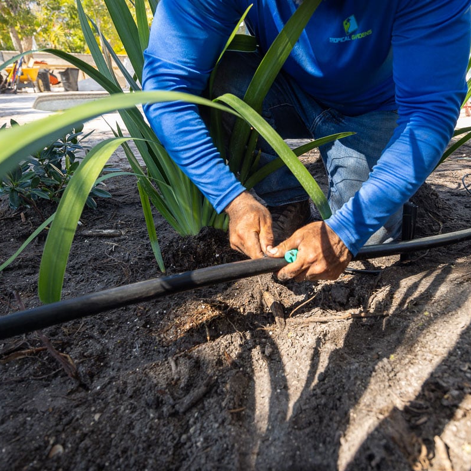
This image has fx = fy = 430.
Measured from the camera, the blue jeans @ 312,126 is 1083 mm away.
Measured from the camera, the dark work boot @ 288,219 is 1088 mm away.
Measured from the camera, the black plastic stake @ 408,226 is 936 mm away.
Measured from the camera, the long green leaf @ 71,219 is 600 mm away.
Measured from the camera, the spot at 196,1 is 785 mm away.
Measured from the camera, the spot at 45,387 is 661 mm away.
